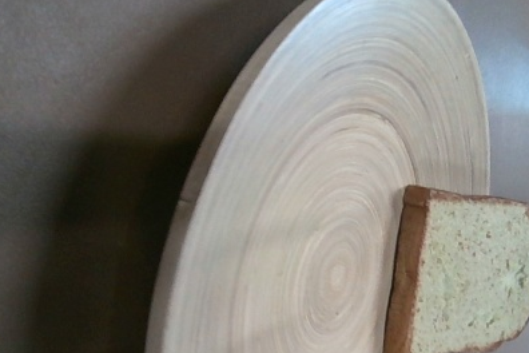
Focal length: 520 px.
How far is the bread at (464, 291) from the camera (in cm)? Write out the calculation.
Real size ≈ 10.9 cm
Endpoints: (456, 352), (478, 196)
Size in the image = √((478 - 456)² + (352 - 196)²) = 158 px
Distance = focal length · real size / size in the image = 520 · 10.9 / 158 = 35.9 cm
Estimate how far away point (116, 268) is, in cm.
18.4
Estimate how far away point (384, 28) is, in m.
0.234
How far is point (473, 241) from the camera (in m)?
0.348
